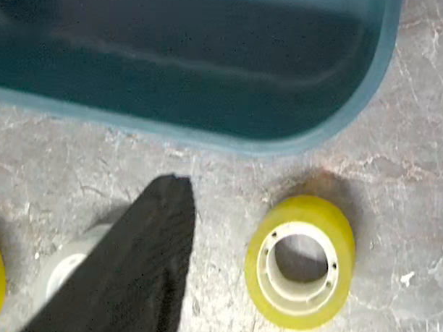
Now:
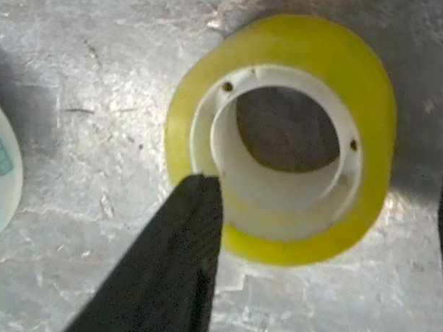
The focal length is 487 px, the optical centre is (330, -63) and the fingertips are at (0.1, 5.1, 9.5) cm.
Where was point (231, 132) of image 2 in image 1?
[274, 259]
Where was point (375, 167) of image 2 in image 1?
[343, 278]
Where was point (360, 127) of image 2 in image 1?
[338, 257]
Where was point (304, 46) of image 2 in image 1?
[314, 214]
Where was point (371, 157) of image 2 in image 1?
[342, 273]
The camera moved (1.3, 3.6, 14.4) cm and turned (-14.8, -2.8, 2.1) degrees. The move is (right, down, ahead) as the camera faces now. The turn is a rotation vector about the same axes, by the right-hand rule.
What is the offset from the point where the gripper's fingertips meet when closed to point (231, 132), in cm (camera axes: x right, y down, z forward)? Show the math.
Match in image 1: (274, 259)
Lens distortion: small
Without the rotation = (274, 259) rotated by (14.8, 2.8, -2.1) degrees = (312, 102)
Shift in x = 312 - 231 = 81 px
Pixels from centre = 312 - 330 = -18 px
Depth = (focal length * move right - pixels from centre * move ahead) / shift = (487 * 1.3 - (-18) * 14.4) / 81 = (633.1 - (-259.2)) / 81 = 892.3 / 81 = 11.0 cm
Right of the camera ≈ -2.2 cm
Down from the camera ≈ 4.1 cm
From the fingertips = (right, down, depth) - fingertips = (-2.2, 4.1, 11.0) - (0.1, 5.1, 9.5) = (-2.3, -1.0, 1.5) cm
Between the fingers? no
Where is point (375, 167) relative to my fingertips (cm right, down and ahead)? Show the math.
Match in image 1: (343, 278)
Lens distortion: small, but non-square pixels can throw off triangulation
Depth by eye ≈ 9.4 cm
Right of the camera ≈ 0.9 cm
Down from the camera ≈ 4.1 cm
From the fingertips = (right, down, depth) - fingertips = (0.9, 4.1, 9.4) - (0.1, 5.1, 9.5) = (0.8, -1.0, -0.1) cm
Between the fingers? yes
